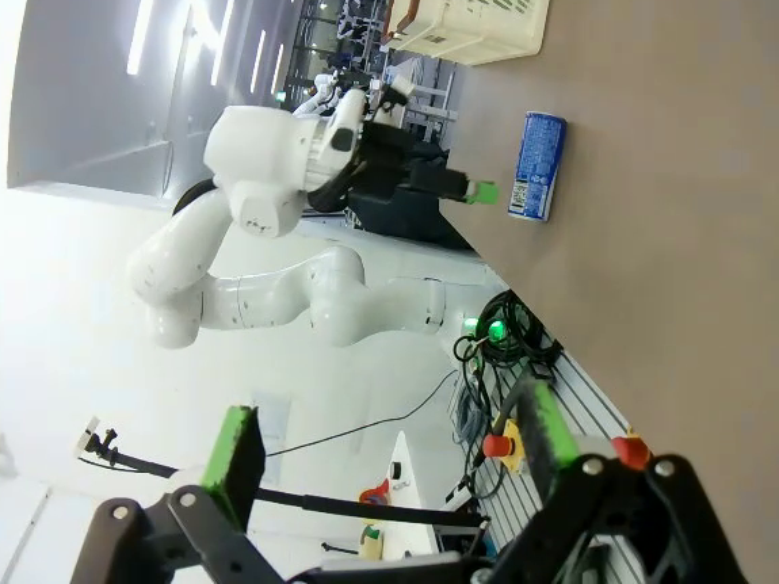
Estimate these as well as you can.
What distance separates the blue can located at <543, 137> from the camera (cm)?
It's roughly 56.2 cm from the lens.
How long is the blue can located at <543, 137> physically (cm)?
Around 13.2 cm long.
